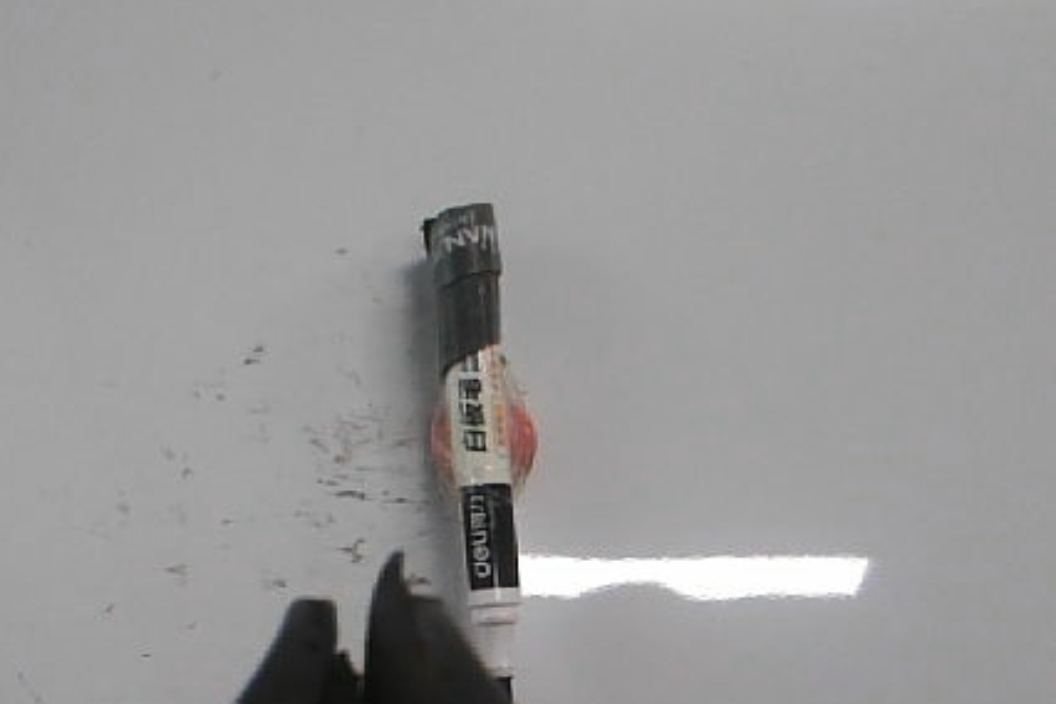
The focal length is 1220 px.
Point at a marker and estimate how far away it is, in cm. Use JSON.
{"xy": [484, 437], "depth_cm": 32.8}
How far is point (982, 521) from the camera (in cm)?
34.7
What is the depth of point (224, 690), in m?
0.341
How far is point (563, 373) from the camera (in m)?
0.357
